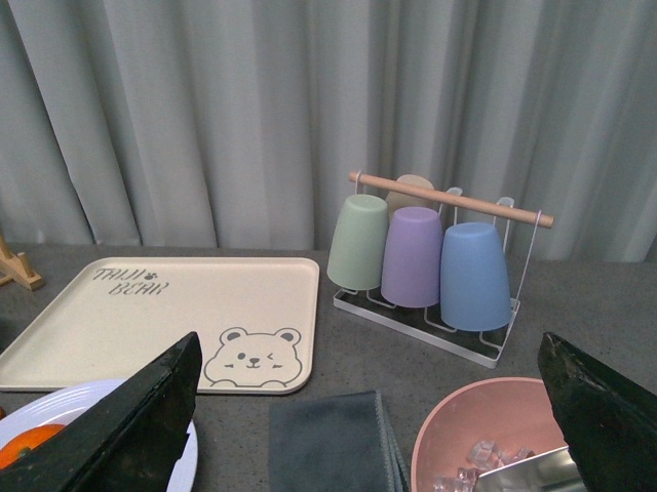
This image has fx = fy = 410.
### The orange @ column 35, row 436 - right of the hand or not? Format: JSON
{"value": false}

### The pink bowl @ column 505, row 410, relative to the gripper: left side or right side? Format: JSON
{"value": "right"}

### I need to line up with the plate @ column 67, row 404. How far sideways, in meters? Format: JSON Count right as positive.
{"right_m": -0.280}

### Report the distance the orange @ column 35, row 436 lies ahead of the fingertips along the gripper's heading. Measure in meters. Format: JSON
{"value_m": 0.147}

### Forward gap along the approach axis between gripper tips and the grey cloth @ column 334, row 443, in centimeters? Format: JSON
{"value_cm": 16.4}

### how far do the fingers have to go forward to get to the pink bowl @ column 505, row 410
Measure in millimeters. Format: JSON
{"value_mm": 154}

